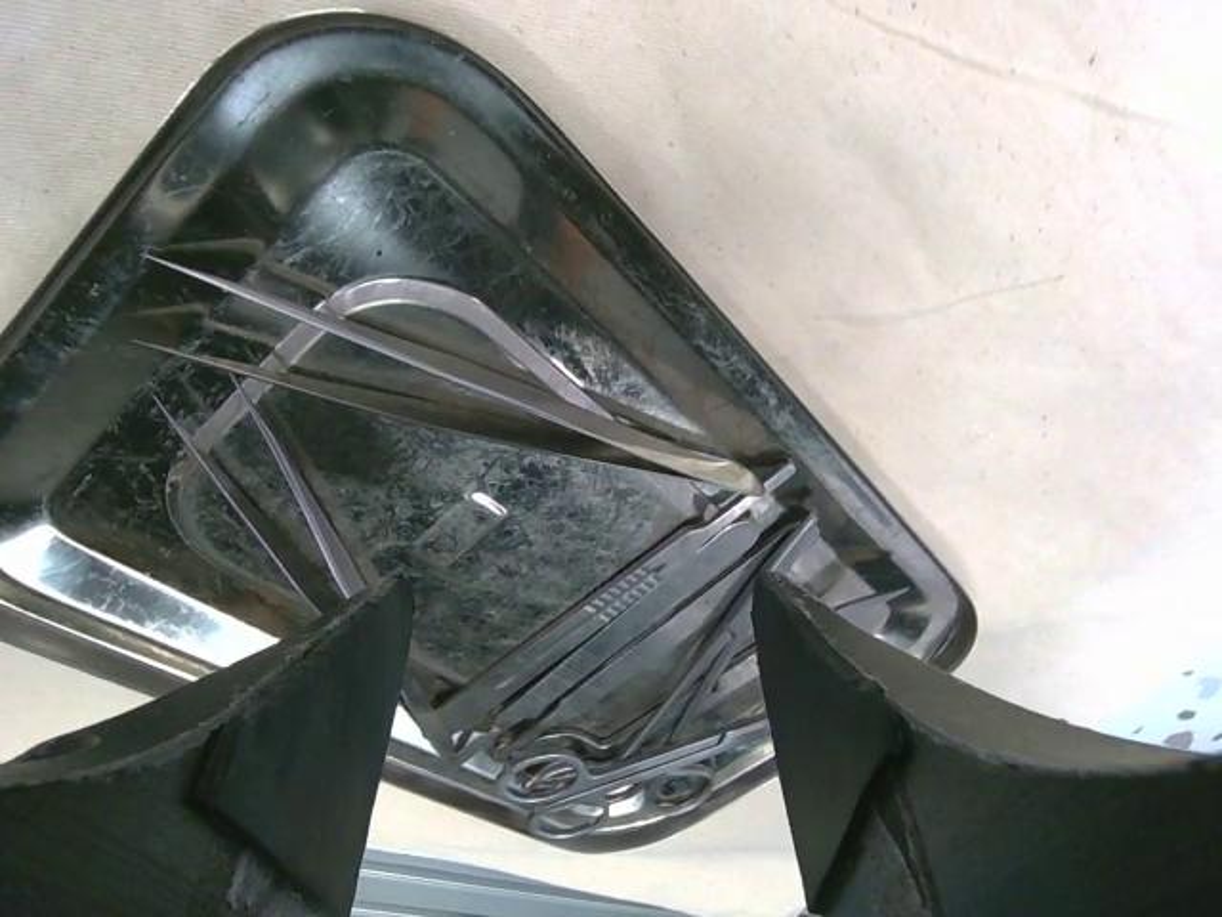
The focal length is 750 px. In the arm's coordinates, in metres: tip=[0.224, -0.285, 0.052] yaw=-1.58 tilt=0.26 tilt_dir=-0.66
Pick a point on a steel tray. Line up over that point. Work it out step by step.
Steel tray: pixel (117, 574)
Where the gripper would land: (563, 481)
Offset right in the image ≈ -0.104 m
Offset up in the image ≈ -0.015 m
Image right, in the arm's axes = (cos(yaw), sin(yaw)) = (cos(-1.58), sin(-1.58)) = (-0.009, -1.000)
Image up, in the arm's axes = (-sin(yaw), cos(yaw)) = (1.000, -0.009)
Move = offset right × image right + offset up × image up = -0.104 × (-0.009, -1.000) + (-0.015) × (1.000, -0.009) = (-0.014, 0.104) m
Target = tip + move = (0.224, -0.285) + (-0.014, 0.104) = (0.210, -0.181) m
Distance to move = √((-0.014)² + 0.104²) = 0.105 m
Lined up already (within 0.02 m)? 0.105 ≥ 0.02, so no
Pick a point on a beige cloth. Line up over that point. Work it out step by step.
Beige cloth: pixel (862, 232)
Where the gripper would land: (563, 481)
Offset right in the image ≈ 0.063 m
Offset up in the image ≈ 0.058 m
Image right, in the arm's axes = (cos(yaw), sin(yaw)) = (cos(-1.58), sin(-1.58)) = (-0.009, -1.000)
Image up, in the arm's axes = (-sin(yaw), cos(yaw)) = (1.000, -0.009)
Move = offset right × image right + offset up × image up = 0.063 × (-0.009, -1.000) + 0.058 × (1.000, -0.009) = (0.057, -0.064) m
Target = tip + move = (0.224, -0.285) + (0.057, -0.064) = (0.281, -0.349) m
Distance to move = √(0.057² + (-0.064)²) = 0.086 m
Lined up already (within 0.02 m)? 0.086 ≥ 0.02, so no
